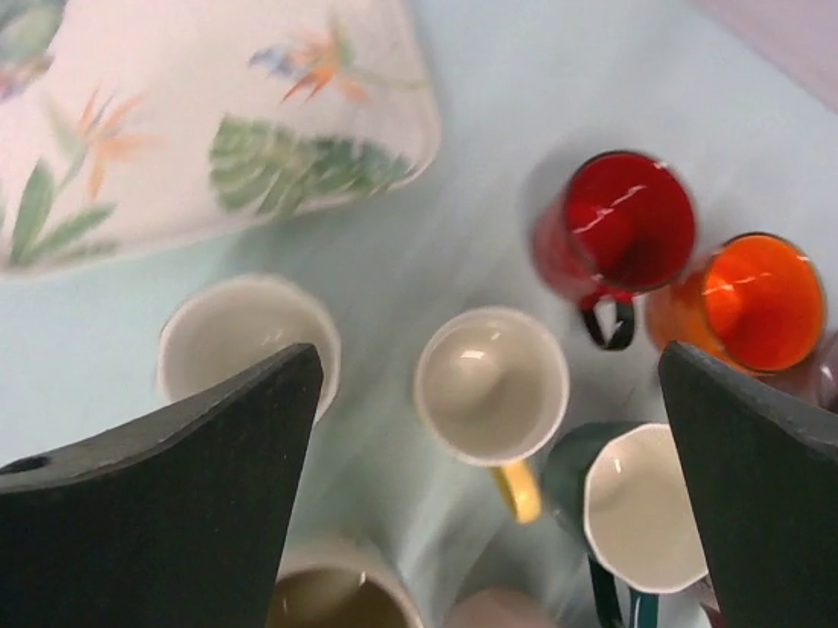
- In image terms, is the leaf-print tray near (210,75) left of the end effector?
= yep
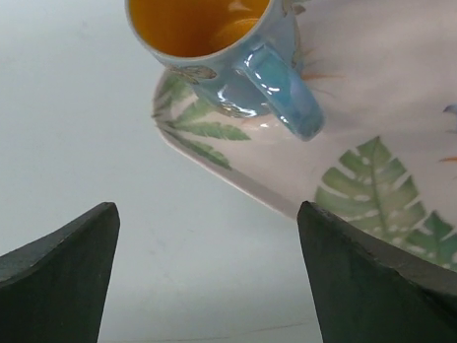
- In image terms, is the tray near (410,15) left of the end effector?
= nope
